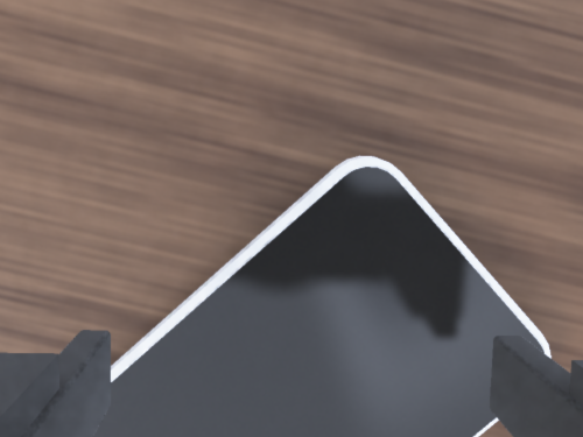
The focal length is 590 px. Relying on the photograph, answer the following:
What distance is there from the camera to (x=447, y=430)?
148mm

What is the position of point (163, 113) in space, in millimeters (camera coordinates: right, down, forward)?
(-31, -25, 139)

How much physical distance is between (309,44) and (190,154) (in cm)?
3.9

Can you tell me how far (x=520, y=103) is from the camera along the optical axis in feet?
0.467

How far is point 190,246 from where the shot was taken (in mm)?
145

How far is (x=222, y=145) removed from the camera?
141mm

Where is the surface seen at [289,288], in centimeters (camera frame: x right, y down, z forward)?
(0.0, 1.6, 14.0)

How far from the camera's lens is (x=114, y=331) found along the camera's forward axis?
148 mm

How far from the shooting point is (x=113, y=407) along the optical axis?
14.3cm

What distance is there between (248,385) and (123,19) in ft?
0.302

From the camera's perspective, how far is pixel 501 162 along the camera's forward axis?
0.145 metres

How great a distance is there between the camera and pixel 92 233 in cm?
14.3

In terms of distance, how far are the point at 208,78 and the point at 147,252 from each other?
0.045 meters

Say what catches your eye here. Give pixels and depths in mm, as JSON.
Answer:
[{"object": "phone", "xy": [318, 347], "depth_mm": 143}]
